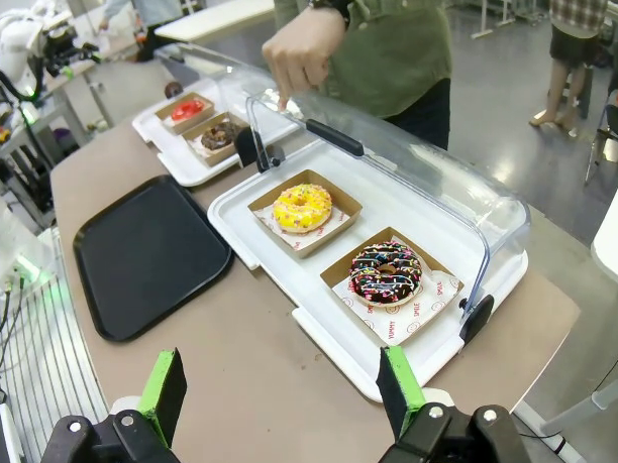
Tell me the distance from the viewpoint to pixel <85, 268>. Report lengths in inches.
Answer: Approximately 24.5 in
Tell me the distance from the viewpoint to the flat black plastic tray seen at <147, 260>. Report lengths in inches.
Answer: Approximately 23.8 in
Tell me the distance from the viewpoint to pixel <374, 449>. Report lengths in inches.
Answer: Approximately 13.7 in
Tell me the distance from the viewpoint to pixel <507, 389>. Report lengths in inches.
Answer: Approximately 13.7 in
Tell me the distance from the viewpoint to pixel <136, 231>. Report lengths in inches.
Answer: Approximately 26.0 in
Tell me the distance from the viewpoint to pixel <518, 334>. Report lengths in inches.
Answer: Approximately 15.2 in
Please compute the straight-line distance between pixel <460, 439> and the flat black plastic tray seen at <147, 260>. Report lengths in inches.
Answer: Approximately 24.2 in
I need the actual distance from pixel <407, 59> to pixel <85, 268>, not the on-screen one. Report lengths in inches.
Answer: Approximately 29.3 in
